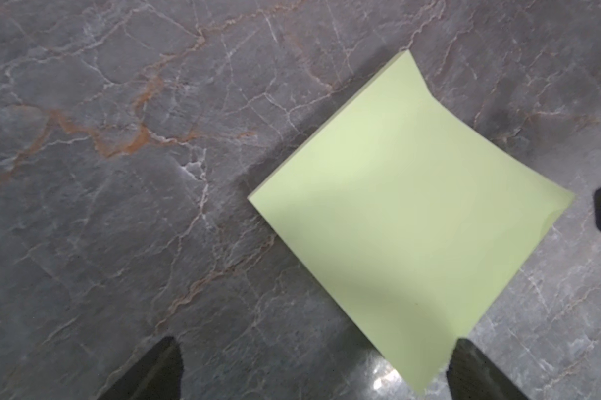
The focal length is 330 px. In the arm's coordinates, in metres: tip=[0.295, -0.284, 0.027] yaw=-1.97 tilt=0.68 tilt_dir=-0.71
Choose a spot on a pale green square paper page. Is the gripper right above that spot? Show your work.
Pale green square paper page: at (410, 214)
Going straight down, the gripper lands at: (299, 338)
Error right in the picture ≈ 0.040 m
Error up in the picture ≈ 0.039 m
Picture right, in the arm's axes = (cos(yaw), sin(yaw)) = (cos(-1.97), sin(-1.97)) = (-0.389, -0.921)
Picture up, in the arm's axes = (-sin(yaw), cos(yaw)) = (0.921, -0.389)
Move = error right × picture right + error up × picture up = 0.040 × (-0.389, -0.921) + 0.039 × (0.921, -0.389) = (0.020, -0.052) m
Goal = tip + move = (0.295, -0.284) + (0.020, -0.052) = (0.315, -0.336) m
Distance to move = √(0.020² + (-0.052)²) = 0.056 m
Lined up (within 0.02 m)? 0.056 ≥ 0.02, so no
